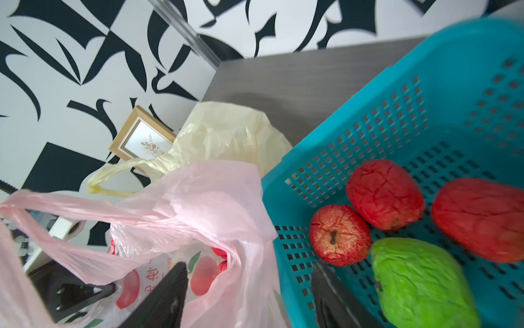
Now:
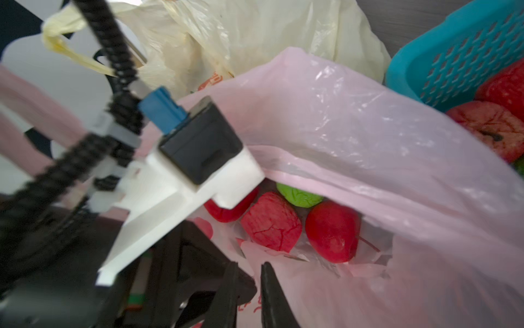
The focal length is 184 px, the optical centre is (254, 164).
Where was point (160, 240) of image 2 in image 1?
out of view
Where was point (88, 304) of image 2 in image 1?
out of view
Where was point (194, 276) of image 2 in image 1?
out of view
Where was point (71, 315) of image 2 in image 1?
out of view
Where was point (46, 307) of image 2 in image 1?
out of view
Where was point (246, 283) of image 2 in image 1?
out of view
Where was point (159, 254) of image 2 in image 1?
out of view
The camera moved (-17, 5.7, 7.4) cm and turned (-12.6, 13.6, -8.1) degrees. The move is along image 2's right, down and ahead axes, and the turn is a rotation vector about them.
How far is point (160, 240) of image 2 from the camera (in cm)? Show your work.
In image 1: out of view, so can't triangulate
Depth ≈ 11.4 cm
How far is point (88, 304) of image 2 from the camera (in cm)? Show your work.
In image 1: out of view, so can't triangulate
Depth ≈ 8.9 cm
